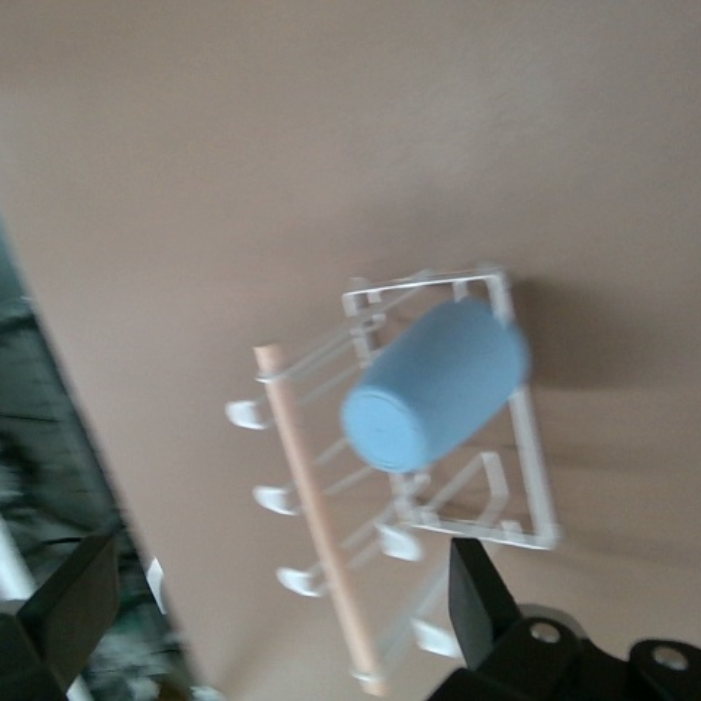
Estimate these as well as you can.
Operator: If the gripper were to line up with the light-blue cup located at (x=434, y=387), would it shift left or right?
Robot: right
Operator: Along the approach direction, how far is the light-blue cup located at (x=434, y=387) past the fingertips? Answer in cm. Number only.
Robot: 12.5
